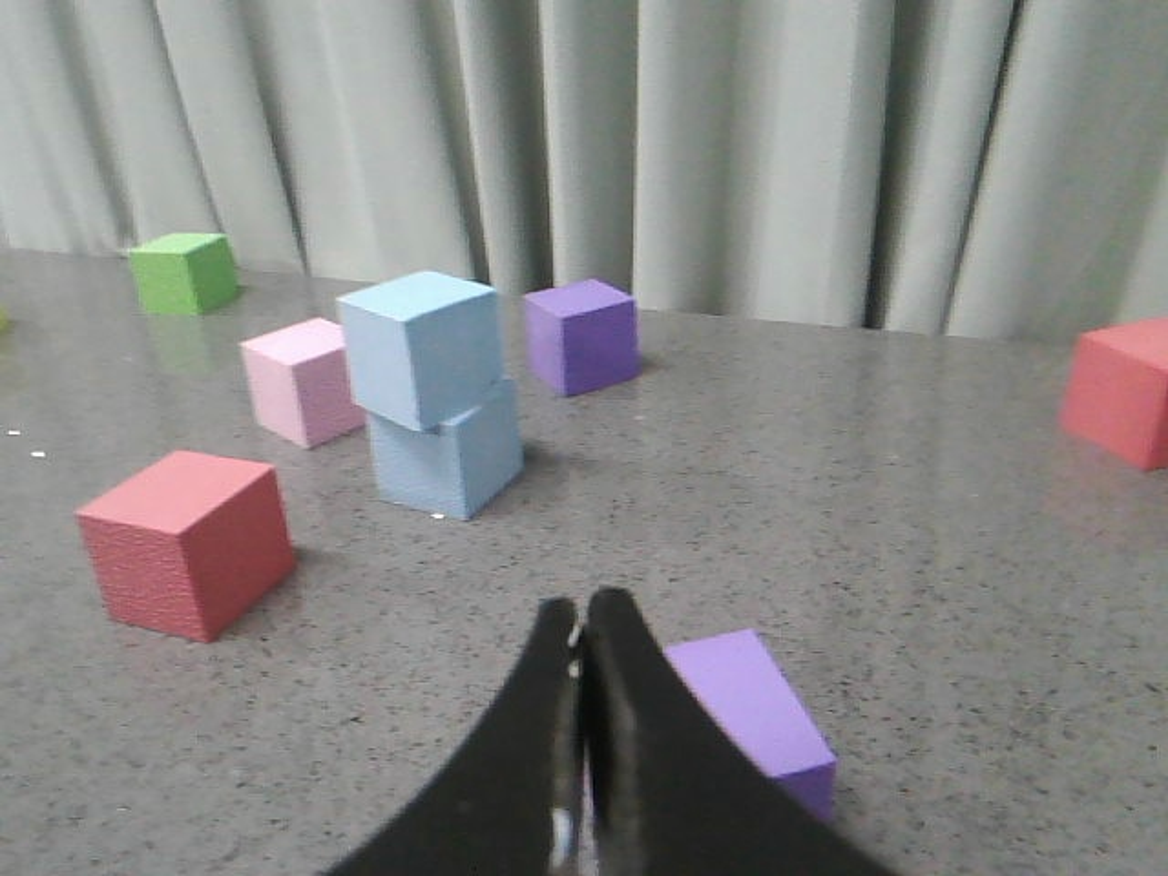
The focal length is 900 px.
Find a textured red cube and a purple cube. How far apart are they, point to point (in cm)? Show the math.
Textured red cube: at (188, 542), depth: about 39.1 cm
Purple cube: at (581, 323), depth: about 60.6 cm
Difference in the image plane: about 20.7 cm
Depth difference = 60.6 - 39.1 = 21.5 cm
Distance = sqrt(difference in the image plane^2 + depth difference^2) = sqrt(20.7^2 + 21.5^2) = 29.8 cm
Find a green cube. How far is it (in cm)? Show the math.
Position in the image: (185, 272)
Opposite edges: (183, 234), (183, 312)
Size in the image = 312 - 234 = 78 px
True size: about 7.3 cm
Distance = focal length * true size / size in the image = 900 * 7.3 / 78 = 84.2 cm
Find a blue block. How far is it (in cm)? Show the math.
Position in the image: (424, 345)
Opposite edges: (349, 363), (498, 338)
Size in the image = sqrt((498 - 349)^2 + (363 - 338)^2) = 151 px
True size: about 7.9 cm
Distance = focal length * true size / size in the image = 900 * 7.9 / 151 = 47.1 cm
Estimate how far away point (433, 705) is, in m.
0.37
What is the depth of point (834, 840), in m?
0.06
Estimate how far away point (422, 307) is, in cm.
44.5
